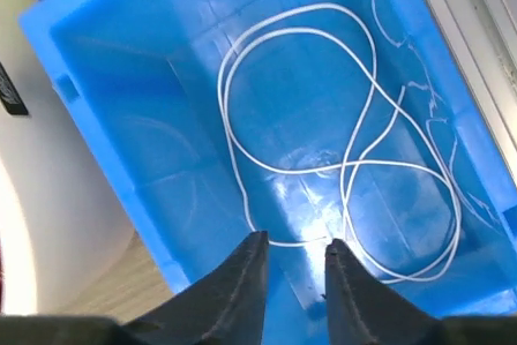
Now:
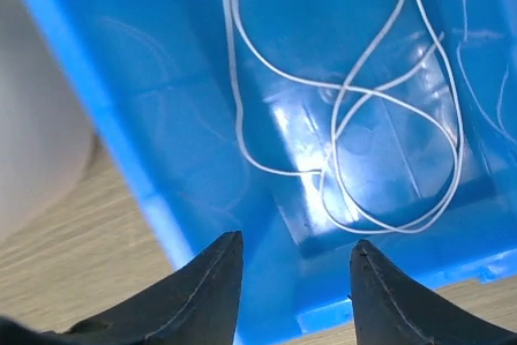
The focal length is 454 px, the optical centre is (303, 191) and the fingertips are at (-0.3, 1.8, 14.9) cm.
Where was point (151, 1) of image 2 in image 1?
[168, 101]
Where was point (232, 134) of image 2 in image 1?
[241, 211]
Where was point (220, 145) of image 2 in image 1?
[231, 222]
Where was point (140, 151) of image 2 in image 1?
[161, 227]
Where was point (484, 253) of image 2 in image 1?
[481, 295]
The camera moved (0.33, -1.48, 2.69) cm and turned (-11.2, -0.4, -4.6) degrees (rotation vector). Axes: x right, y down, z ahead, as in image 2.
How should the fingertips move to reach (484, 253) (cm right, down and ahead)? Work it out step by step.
In image 1: (481, 295)
Lens distortion: small
Without the rotation = (481, 295) rotated by (11.2, 0.4, 4.6) degrees = (474, 218)
Parallax in y = 218 − 253 = -35 px
Pixels from centre = 218 − 191 = 27 px
Depth = (focal length × move down − pixels from centre × move ahead) ÷ parallax = (454 × (-1.48) − 27 × 2.69) ÷ (-35) = (-671.92 − 72.63) ÷ (-35) = -744.55 ÷ (-35) = 21.3 cm
Right of the camera = (x − centre x) × depth ÷ focal length = (484 − 303) × 21.3 ÷ 454 = 8.5 cm
Down from the camera = (y − centre y) × depth ÷ focal length = (253 − 191) × 21.3 ÷ 454 = 2.9 cm
Offset = (right, down, depth) − fingertips = (8.5, 2.9, 21.3) − (-0.3, 1.8, 14.9) = (8.8, 1.1, 6.4) cm
Between the fingers? no
